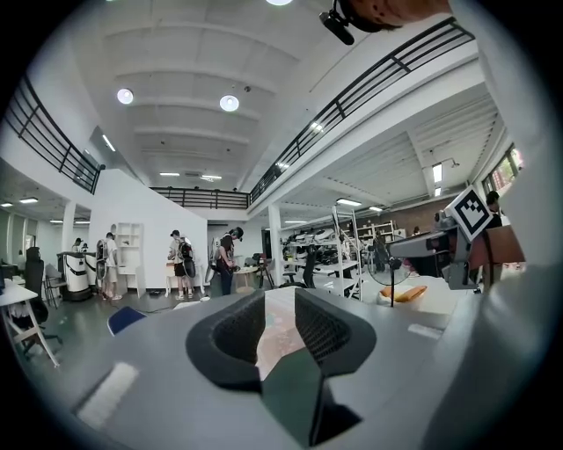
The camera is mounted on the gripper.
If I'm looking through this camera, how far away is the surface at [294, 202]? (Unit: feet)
15.4 ft
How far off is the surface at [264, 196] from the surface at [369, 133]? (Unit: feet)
10.3 ft
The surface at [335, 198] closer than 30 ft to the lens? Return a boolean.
true
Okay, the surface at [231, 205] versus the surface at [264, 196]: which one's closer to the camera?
the surface at [264, 196]
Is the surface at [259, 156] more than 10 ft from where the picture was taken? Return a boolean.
true
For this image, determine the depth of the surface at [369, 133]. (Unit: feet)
4.4 ft
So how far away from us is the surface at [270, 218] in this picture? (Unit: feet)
12.4 ft
